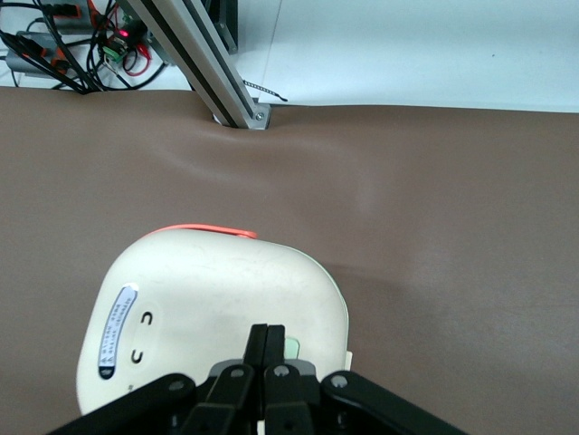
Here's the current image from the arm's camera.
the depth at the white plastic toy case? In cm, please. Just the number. 23.6
